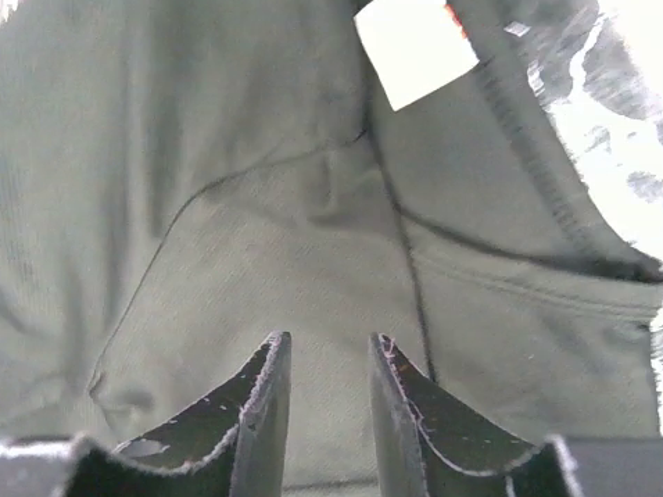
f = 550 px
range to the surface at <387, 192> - 18.5 cm
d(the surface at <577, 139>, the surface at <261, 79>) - 10.1 cm
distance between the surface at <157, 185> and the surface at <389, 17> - 10.1 cm
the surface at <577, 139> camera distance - 16.5 cm
